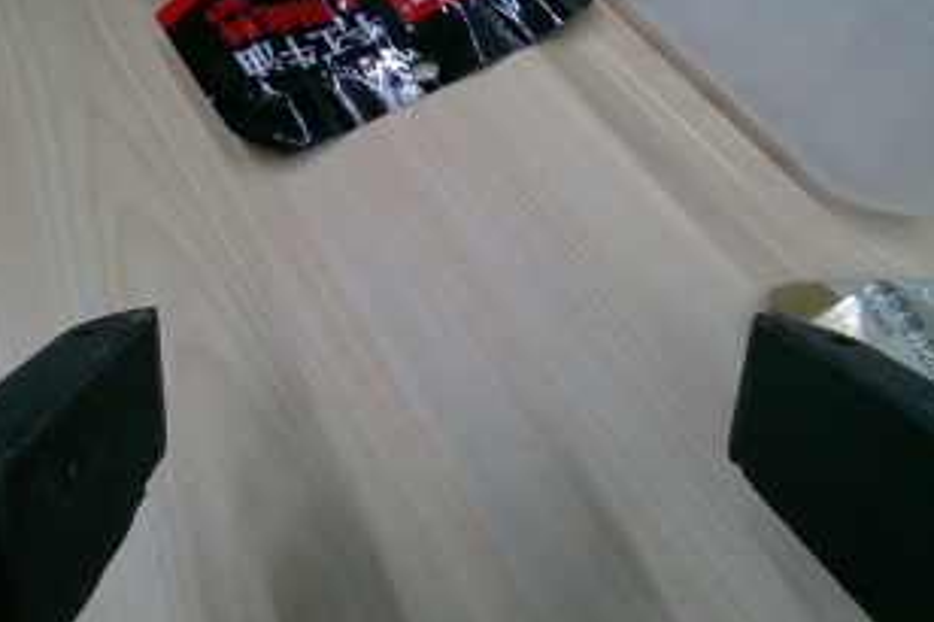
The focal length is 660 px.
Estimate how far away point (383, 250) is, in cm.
15.8
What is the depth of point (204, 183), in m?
0.17
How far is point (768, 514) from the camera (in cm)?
12.2
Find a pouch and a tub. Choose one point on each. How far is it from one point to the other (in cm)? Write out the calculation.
Pouch: at (377, 16), depth ≈ 19.0 cm
Tub: at (859, 62), depth ≈ 13.0 cm
Offset in the image plane ≈ 10.2 cm
Depth offset = 19.0 - 13.0 = 6.0 cm
Straight-line distance = sqrt(offset in the image plane^2 + depth offset^2) = sqrt(10.2^2 + 6.0^2) = 11.8 cm
